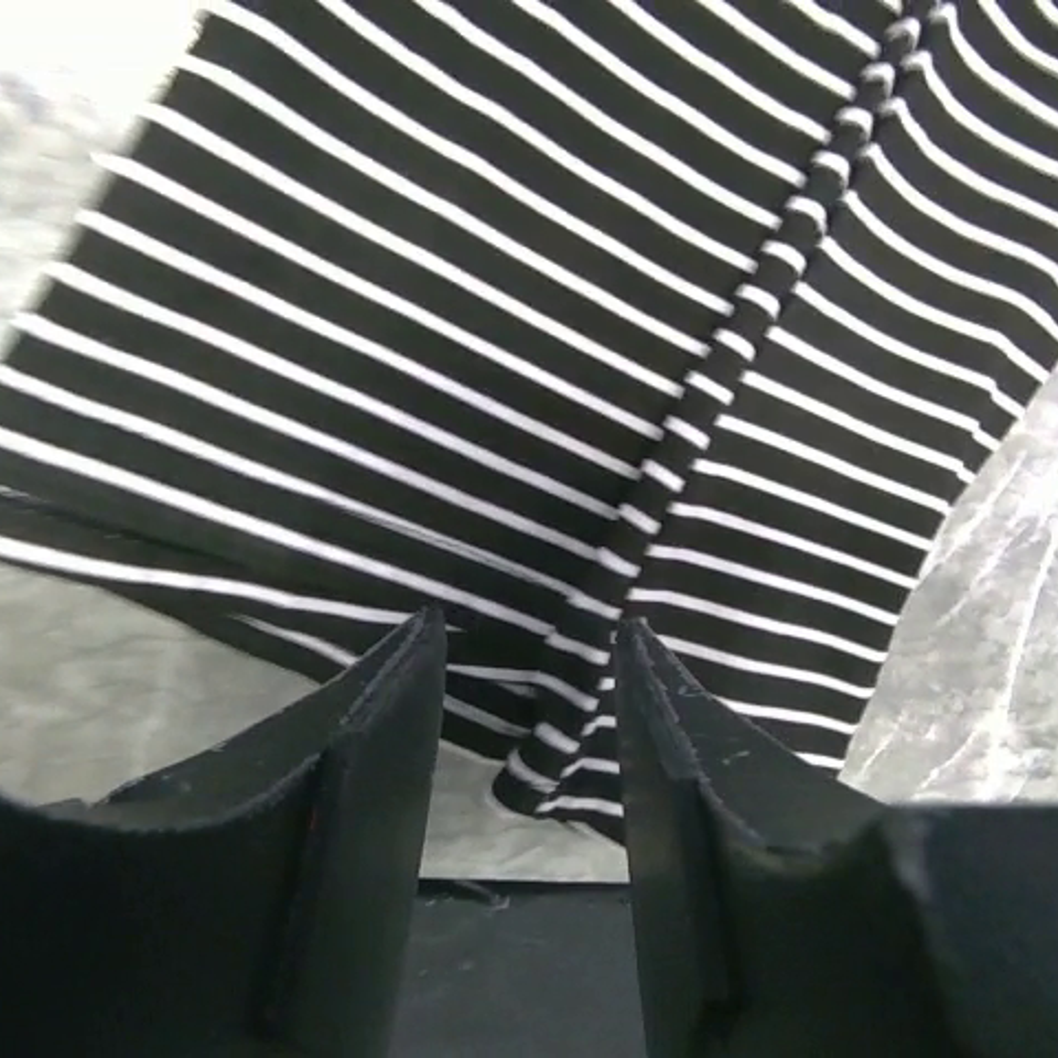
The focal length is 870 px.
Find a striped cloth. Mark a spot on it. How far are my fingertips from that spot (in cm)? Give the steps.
Where the fingertips would meet: at (528, 637), depth ≈ 14.9 cm
Striped cloth: at (538, 318), depth ≈ 17.4 cm
Ahead = object depth - fingertip depth = 17.4 - 14.9 = 2.5 cm
Right of the fingertips ≈ 0.1 cm
Down from the fingertips ≈ -6.1 cm
Total distance = √(ahead² + right² + down²) = √(2.5² + 0.1² + (-6.1)²) = 6.6 cm
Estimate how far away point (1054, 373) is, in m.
0.225
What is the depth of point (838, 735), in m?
0.220
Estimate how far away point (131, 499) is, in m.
0.160
